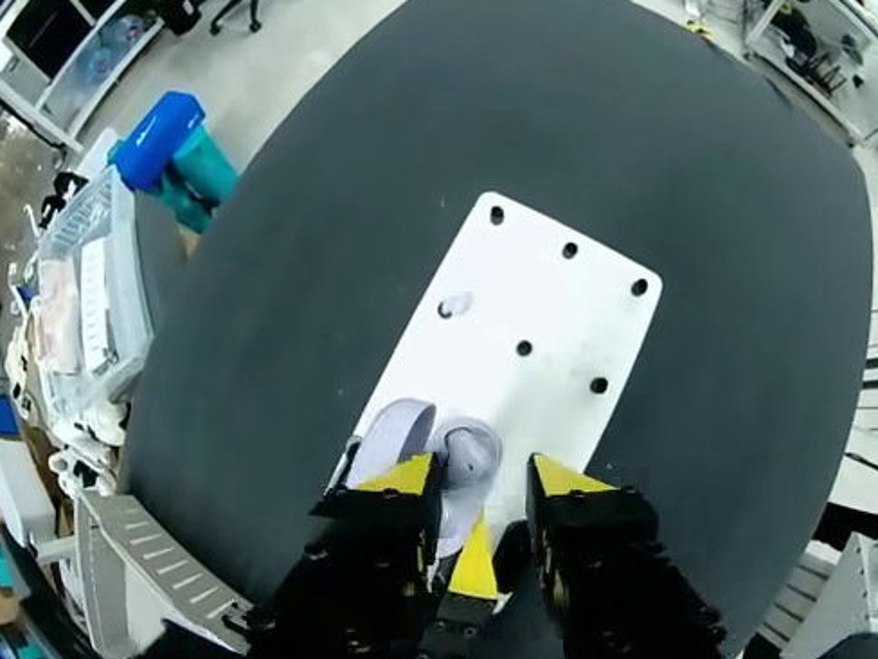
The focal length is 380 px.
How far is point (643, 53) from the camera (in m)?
0.34
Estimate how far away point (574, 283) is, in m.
0.27
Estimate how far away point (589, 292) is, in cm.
27.3
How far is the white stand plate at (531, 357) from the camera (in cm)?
27.5
